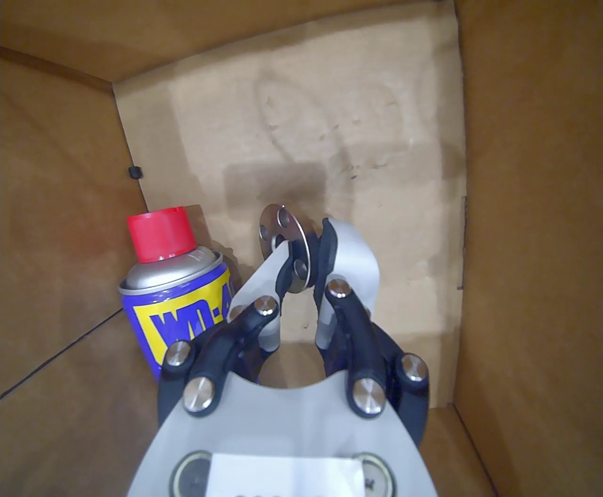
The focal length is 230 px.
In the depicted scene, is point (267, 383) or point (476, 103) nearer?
point (476, 103)

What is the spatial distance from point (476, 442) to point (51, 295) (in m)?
0.285

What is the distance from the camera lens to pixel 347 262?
101 millimetres

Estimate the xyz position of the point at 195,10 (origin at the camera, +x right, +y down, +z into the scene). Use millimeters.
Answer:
(-46, -107, 94)

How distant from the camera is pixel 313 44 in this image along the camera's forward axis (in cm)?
12.1

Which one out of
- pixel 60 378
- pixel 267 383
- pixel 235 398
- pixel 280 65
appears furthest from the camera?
pixel 267 383

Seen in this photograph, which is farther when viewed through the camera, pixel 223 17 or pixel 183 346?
pixel 223 17

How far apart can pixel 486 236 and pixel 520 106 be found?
6.7 cm

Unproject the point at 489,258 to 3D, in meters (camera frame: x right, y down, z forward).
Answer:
(0.110, 0.009, 0.122)

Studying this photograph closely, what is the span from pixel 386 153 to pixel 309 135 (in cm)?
4.8

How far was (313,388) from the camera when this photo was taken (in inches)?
2.37

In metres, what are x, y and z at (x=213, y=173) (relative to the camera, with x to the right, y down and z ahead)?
(-0.056, -0.046, 0.152)

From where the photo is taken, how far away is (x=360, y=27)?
0.115 m

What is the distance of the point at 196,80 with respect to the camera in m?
0.135

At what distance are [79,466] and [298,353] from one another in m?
0.144

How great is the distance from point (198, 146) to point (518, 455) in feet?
0.874

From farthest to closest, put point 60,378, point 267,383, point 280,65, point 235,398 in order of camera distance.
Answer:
point 267,383
point 280,65
point 60,378
point 235,398

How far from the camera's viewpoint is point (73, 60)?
0.105 meters

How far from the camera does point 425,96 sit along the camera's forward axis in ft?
0.398

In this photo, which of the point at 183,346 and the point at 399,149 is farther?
the point at 399,149

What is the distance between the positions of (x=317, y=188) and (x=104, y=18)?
5.16 inches

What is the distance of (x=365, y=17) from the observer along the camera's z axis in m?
0.113

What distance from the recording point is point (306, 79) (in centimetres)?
12.7
